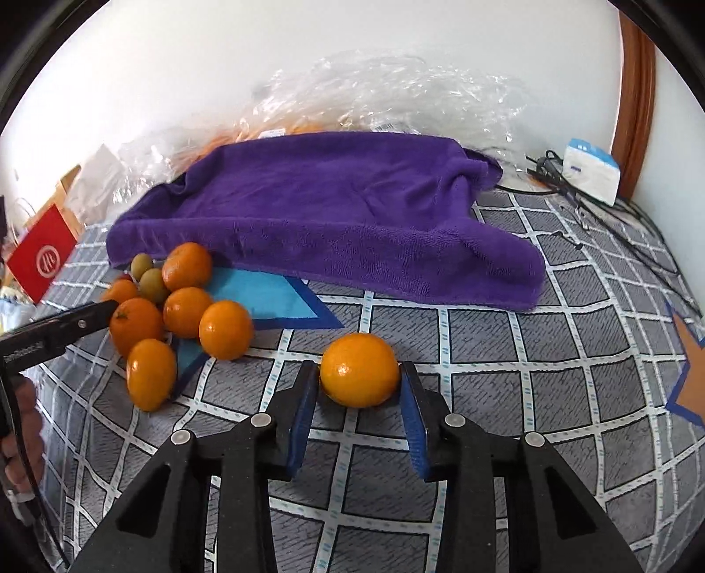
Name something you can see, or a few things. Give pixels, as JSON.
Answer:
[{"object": "white-blue box", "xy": [591, 170]}, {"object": "red box", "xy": [42, 260]}]

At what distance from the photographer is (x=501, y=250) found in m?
0.130

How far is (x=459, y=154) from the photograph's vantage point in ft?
0.750

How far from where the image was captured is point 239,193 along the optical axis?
26.1cm

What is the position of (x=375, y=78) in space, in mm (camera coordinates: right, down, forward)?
(26, -337, 311)

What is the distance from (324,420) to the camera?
0.111 metres

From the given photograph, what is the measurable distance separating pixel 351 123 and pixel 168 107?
46.3 cm

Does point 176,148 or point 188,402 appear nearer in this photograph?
point 188,402

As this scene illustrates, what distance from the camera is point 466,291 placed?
144 millimetres

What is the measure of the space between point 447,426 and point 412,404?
1.8 cm

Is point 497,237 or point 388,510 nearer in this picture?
point 388,510

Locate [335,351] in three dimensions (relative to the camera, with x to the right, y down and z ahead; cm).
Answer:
(-0.9, 2.1, 10.9)

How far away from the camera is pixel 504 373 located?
11.7 cm

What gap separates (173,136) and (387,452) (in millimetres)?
527

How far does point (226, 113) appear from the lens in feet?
1.303

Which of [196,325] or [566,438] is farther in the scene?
[196,325]

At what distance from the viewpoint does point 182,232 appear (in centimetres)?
17.6

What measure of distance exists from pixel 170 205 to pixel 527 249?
35.6 centimetres
